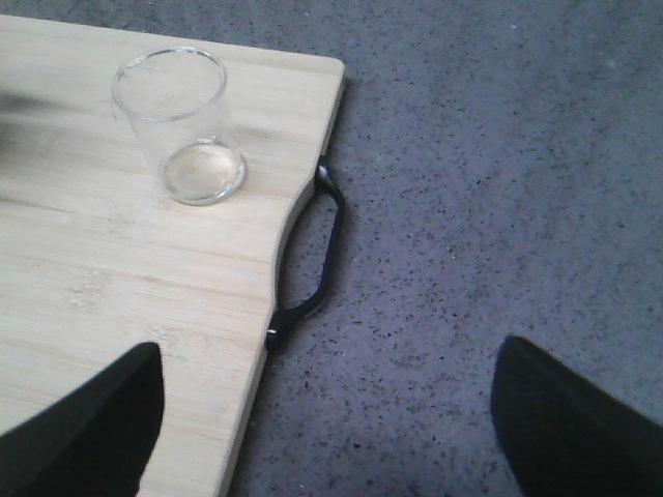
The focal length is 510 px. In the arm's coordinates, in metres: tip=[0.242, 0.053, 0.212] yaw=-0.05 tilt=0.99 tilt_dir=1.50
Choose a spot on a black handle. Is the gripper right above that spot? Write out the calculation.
Black handle: pixel (284, 318)
Spot straight below the gripper: (334, 473)
Error right in the picture ≈ -0.020 m
Error up in the picture ≈ 0.062 m
Picture right, in the arm's axes = (cos(yaw), sin(yaw)) = (cos(-0.05), sin(-0.05)) = (0.999, -0.050)
Picture up, in the arm's axes = (-sin(yaw), cos(yaw)) = (0.050, 0.999)
Move = error right × picture right + error up × picture up = -0.020 × (0.999, -0.050) + 0.062 × (0.050, 0.999) = (-0.017, 0.063) m
Target = tip + move = (0.242, 0.053) + (-0.017, 0.063) = (0.225, 0.116) m
Length of the move = √((-0.017)² + 0.063²) = 0.065 m
Lined up (within 0.02 m)? 0.065 ≥ 0.02, so no
